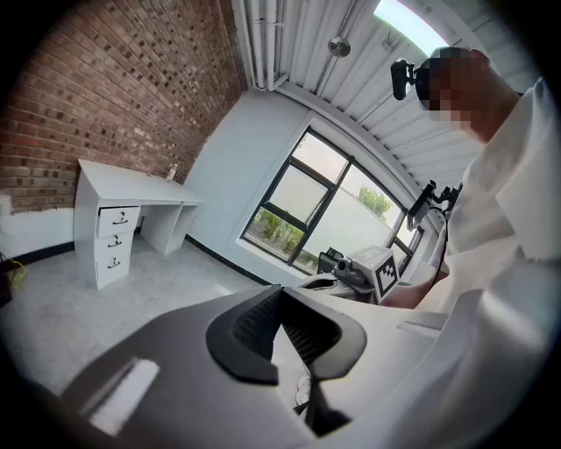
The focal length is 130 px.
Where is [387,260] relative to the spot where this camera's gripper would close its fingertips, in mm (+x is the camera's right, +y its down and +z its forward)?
(168, 9, 67)

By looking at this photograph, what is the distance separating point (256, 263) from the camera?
1926mm

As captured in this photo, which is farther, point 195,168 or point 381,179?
point 381,179

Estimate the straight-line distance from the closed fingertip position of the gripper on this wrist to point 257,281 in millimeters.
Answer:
2064

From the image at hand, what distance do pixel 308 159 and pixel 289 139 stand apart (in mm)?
509

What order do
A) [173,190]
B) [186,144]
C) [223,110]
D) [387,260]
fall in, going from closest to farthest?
1. [387,260]
2. [173,190]
3. [186,144]
4. [223,110]

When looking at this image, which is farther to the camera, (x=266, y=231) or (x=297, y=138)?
(x=266, y=231)

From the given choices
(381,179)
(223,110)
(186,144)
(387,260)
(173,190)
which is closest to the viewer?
(387,260)

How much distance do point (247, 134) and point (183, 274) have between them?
2.023m

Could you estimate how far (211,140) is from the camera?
168.9cm

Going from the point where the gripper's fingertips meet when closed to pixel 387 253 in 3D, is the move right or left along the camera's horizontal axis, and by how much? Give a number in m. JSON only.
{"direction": "right", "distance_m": 0.170}

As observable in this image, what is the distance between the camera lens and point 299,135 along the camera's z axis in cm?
176.3

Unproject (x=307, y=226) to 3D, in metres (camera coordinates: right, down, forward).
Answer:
(0.456, 0.078, 2.191)

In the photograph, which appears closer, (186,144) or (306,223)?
(186,144)

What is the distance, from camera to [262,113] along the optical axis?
5.528ft

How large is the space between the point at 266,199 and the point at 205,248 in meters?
1.237

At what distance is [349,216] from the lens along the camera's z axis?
222.8 cm

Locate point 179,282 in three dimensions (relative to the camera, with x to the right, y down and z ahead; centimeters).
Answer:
(-102.1, 61.7, 108.1)

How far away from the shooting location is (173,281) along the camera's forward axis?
1.051m

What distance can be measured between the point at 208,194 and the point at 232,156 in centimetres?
65.3

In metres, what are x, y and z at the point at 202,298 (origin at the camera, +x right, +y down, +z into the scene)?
(-0.774, 0.771, 1.110)

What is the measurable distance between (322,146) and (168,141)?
2.285m

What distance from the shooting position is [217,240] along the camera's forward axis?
1853 mm

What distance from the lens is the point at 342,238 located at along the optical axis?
2258 millimetres

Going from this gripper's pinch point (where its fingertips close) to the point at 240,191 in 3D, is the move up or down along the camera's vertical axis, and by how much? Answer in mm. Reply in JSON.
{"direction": "up", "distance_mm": 484}

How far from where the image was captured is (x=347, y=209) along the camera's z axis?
7.264 feet

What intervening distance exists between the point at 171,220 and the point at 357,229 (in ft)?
9.282
